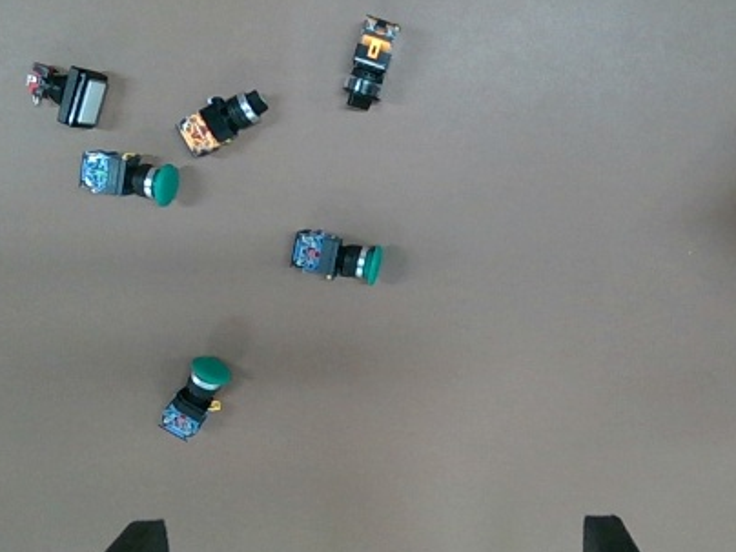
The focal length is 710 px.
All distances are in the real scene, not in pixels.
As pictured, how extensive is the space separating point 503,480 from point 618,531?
60.0 centimetres

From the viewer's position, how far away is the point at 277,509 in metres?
0.733

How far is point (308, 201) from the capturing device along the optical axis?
66.1 cm

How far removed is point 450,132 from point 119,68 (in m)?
0.304

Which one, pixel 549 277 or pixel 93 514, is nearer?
pixel 549 277

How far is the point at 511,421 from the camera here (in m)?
0.692

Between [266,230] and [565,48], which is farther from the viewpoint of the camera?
[266,230]

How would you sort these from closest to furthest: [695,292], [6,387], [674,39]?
[674,39], [695,292], [6,387]

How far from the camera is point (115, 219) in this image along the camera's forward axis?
680mm

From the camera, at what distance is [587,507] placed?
27.76 inches

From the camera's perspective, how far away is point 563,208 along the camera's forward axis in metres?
0.642

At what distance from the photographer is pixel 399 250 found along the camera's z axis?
0.664 meters

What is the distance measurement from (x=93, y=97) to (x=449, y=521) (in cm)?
53.0

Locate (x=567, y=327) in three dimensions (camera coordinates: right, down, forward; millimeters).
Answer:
(192, 49, 666)

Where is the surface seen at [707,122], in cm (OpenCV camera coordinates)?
(30.8, -13.9, 61.4)

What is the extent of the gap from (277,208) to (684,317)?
1.312 ft

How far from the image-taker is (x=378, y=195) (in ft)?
2.146

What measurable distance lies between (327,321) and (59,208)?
0.272 meters

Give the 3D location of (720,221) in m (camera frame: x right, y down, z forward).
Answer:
(0.329, -0.051, 0.632)

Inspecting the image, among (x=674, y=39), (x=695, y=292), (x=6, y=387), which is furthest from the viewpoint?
(x=6, y=387)

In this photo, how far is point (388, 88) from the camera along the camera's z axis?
632 millimetres

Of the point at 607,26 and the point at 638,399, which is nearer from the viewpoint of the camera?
the point at 607,26

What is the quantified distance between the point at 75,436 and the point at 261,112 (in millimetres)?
381
